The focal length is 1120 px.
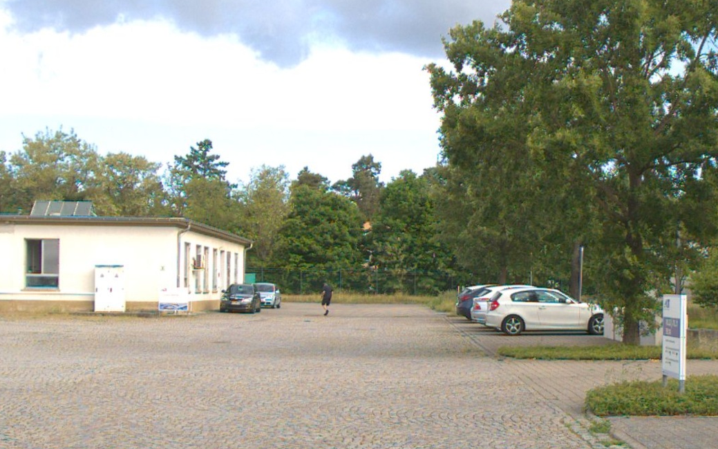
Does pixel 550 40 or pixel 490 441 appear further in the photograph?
pixel 550 40

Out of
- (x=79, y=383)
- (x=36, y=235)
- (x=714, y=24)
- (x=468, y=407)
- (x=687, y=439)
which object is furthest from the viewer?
(x=36, y=235)

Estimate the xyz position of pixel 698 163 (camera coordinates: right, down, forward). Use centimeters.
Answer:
(681, -117, 2211)

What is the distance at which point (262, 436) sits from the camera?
1135 centimetres

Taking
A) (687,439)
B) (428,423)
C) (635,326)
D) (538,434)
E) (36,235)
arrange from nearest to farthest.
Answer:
(687,439), (538,434), (428,423), (635,326), (36,235)

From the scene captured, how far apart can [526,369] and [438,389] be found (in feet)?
13.7

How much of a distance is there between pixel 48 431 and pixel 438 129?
15.3m

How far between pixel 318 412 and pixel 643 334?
15523 mm

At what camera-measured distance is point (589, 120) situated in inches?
979

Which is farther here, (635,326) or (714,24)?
(635,326)

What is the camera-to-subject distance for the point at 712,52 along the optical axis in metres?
23.4

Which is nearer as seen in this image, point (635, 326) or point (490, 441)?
point (490, 441)

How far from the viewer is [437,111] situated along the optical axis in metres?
26.2

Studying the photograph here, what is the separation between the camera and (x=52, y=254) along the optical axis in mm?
52517

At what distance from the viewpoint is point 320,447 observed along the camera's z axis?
10.4 metres

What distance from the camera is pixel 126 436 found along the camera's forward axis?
11.3 metres

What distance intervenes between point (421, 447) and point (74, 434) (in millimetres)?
3744

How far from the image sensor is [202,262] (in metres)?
56.2

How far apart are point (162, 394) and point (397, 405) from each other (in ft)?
12.0

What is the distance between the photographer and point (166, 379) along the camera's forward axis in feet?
58.9

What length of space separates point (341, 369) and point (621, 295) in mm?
6884

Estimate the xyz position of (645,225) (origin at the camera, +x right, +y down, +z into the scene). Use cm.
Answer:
(593, 2, 2285)

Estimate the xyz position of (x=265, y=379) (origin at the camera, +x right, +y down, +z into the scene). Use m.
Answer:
(-1.49, 2.36, 17.86)
